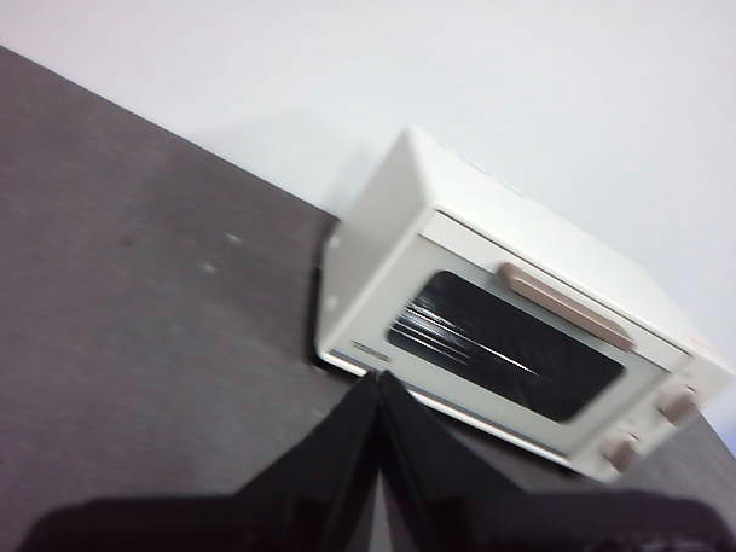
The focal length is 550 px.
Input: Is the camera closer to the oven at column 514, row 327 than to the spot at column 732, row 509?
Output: yes
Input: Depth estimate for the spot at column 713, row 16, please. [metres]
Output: 0.69
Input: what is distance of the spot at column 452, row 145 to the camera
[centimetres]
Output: 76
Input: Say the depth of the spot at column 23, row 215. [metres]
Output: 0.46
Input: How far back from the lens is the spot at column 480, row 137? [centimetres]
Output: 75
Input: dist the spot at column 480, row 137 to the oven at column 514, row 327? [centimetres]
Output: 37
